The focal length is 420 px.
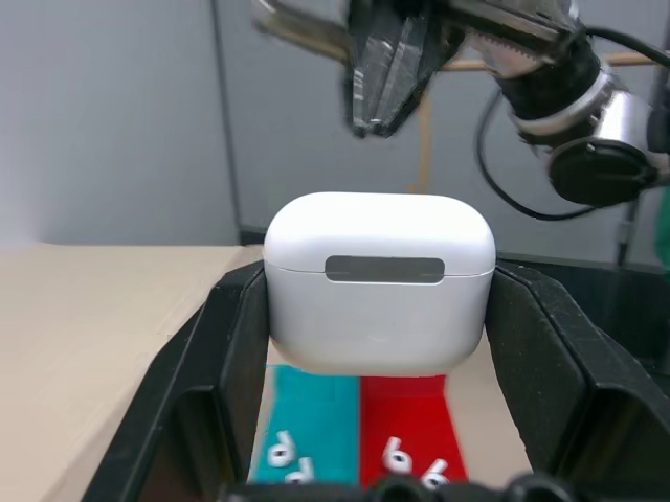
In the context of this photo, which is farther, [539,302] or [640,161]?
[640,161]

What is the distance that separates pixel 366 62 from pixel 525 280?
7.3cm

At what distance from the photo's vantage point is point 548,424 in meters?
0.066

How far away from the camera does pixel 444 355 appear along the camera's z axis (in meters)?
0.091

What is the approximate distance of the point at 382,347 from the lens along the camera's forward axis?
0.092 meters

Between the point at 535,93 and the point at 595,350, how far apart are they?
25.4cm

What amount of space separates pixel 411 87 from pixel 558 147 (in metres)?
0.229

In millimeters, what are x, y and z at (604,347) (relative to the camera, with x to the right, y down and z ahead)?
(41, 14, 62)

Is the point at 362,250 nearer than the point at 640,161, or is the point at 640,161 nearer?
the point at 362,250

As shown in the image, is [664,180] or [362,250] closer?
[362,250]

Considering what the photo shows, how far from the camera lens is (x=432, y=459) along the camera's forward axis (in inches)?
11.48

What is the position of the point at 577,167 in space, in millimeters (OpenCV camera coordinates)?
(173, -62, 290)

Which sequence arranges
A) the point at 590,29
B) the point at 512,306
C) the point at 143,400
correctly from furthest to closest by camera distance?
the point at 590,29, the point at 512,306, the point at 143,400

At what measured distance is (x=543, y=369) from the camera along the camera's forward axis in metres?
0.068

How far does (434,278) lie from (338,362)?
2.9cm

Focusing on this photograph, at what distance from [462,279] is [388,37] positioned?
7.6cm

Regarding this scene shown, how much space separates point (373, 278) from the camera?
8.7 cm

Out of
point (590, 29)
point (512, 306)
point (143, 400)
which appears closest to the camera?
point (143, 400)

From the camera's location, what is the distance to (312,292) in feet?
0.288

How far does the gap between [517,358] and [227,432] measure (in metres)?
0.054

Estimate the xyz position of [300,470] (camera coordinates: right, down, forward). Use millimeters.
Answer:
(-24, 151, 286)

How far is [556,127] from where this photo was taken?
27.8 centimetres

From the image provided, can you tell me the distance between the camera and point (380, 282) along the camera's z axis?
3.43 inches
